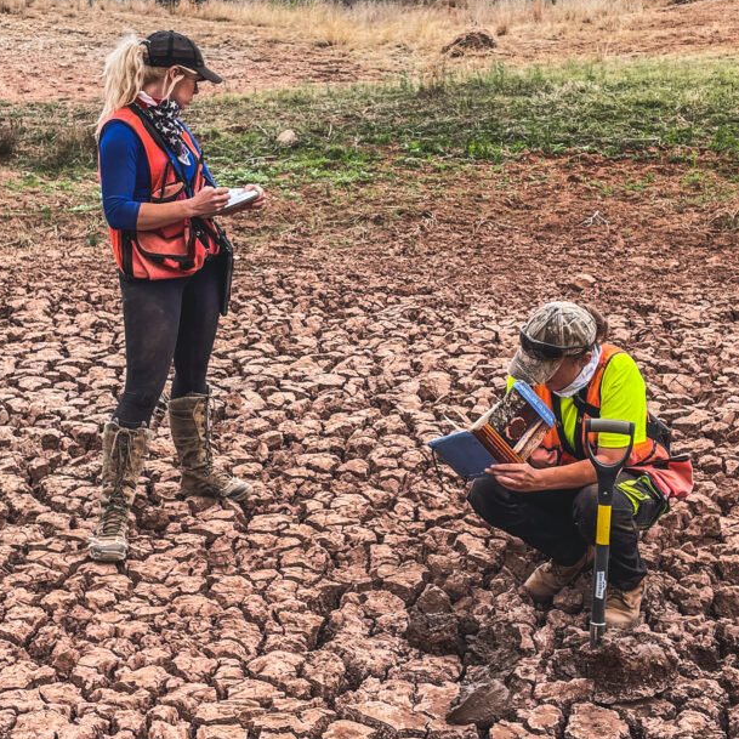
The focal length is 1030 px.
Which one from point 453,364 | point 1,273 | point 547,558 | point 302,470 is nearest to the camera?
point 547,558

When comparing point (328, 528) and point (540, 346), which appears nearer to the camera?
point (540, 346)

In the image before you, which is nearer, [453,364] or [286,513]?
[286,513]

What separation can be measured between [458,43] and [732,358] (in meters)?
8.55

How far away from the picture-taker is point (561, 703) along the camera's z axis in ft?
9.83

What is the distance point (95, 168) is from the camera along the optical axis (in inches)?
329

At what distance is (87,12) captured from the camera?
15.7 metres

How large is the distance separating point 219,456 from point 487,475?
1466mm

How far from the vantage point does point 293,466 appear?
14.1 ft

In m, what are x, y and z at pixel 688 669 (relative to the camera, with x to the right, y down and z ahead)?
(0.95, 0.89, 3.08)

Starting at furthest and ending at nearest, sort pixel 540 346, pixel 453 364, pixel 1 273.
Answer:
pixel 1 273 > pixel 453 364 > pixel 540 346

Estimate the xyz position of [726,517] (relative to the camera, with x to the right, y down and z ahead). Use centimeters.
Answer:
(133, 55, 384)

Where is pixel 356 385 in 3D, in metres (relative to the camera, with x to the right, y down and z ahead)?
(-0.06, 0.08, 4.98)

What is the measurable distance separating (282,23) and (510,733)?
13819mm

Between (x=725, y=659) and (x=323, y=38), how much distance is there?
479 inches

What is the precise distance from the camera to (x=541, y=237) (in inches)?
264

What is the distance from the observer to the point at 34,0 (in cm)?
1609

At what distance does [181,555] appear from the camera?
12.0 ft

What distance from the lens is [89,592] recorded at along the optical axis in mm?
3426

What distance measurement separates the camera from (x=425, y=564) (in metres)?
3.67

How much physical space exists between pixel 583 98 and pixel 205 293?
6.35 m

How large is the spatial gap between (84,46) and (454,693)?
1232cm

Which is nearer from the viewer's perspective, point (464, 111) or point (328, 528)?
point (328, 528)
